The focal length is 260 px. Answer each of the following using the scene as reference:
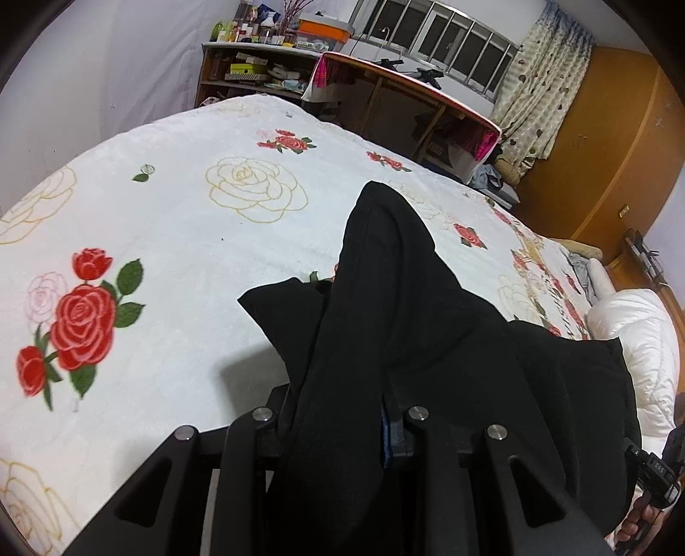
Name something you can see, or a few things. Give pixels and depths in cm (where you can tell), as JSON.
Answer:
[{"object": "bed blanket", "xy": [193, 240], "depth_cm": 27.5}, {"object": "garment", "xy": [385, 300]}, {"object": "shelf", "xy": [253, 73]}]

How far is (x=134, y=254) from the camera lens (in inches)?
8.83

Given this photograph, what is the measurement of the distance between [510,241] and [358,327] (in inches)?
33.45

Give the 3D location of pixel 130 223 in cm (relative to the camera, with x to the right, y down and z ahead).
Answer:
(-25.4, -8.6, 23.8)

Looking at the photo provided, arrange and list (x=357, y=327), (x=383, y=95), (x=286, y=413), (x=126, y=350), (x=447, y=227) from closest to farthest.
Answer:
1. (x=286, y=413)
2. (x=357, y=327)
3. (x=126, y=350)
4. (x=447, y=227)
5. (x=383, y=95)

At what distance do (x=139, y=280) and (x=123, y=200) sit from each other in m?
0.141

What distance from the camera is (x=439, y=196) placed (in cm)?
69.5

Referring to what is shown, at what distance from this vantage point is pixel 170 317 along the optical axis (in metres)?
0.210

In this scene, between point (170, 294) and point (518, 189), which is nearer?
point (170, 294)

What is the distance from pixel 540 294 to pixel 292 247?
65.5 centimetres

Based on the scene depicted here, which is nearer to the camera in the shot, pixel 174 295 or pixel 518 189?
pixel 174 295

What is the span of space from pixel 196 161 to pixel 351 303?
41.7 centimetres

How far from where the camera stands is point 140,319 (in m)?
0.193

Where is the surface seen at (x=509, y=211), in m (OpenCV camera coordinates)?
(1.111, -0.539, 1.395)

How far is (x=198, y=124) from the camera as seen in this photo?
421 mm

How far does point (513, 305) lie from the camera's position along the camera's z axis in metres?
0.456

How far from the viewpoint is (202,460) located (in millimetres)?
59

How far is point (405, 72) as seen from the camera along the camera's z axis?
967 mm
